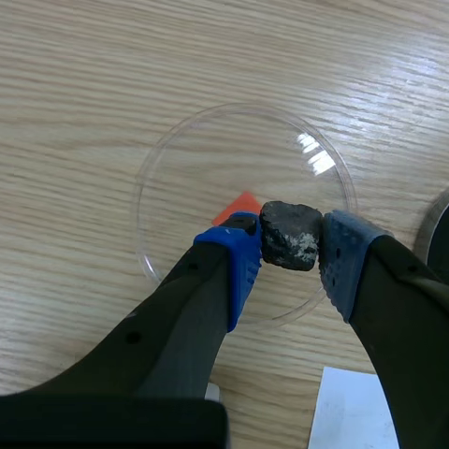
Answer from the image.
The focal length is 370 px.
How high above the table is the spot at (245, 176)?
0.0 cm
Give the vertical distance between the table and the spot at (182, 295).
7.1 cm
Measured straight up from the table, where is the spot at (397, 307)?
6.5 cm
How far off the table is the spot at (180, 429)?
11.3 cm
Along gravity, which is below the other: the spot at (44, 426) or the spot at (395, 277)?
The spot at (395, 277)
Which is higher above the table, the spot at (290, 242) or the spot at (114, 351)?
The spot at (114, 351)
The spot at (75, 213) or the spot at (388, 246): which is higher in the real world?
The spot at (388, 246)
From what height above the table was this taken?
16.0 cm
